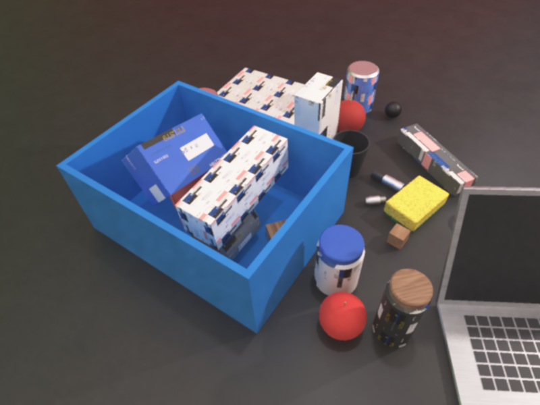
What depth would a depth sensor at the camera report for the ball located at (393, 109)?
Options: 208.5 cm | 141.4 cm | 96.0 cm
96.0 cm
whats closer to the camera the cube located at (398, 236) or the spot at pixel (327, 17)
Options: the cube located at (398, 236) | the spot at pixel (327, 17)
the cube located at (398, 236)
How far back is the spot at pixel (277, 185) relative to the jar located at (402, 307), as seen by the camera?
Options: 32.2 cm | 18.7 cm
32.2 cm
Range to the box located at (436, 159)?
Options: 82.9 cm | 38.7 cm
82.9 cm
Guess how far the spot at pixel (293, 206) is from the lens.
Options: 80.6 cm | 52.8 cm
80.6 cm
The spot at pixel (264, 241) is how far from the camera?
Options: 40.1 cm | 75.2 cm | 140.9 cm
75.2 cm
Which is closest to the camera between the spot at pixel (487, 299) and the spot at pixel (316, 116)?
Options: the spot at pixel (487, 299) | the spot at pixel (316, 116)
the spot at pixel (487, 299)
Tell me the distance from the viewpoint to the spot at pixel (52, 141).
Options: 52.7 cm | 98.0 cm | 28.3 cm | 15.2 cm
98.0 cm
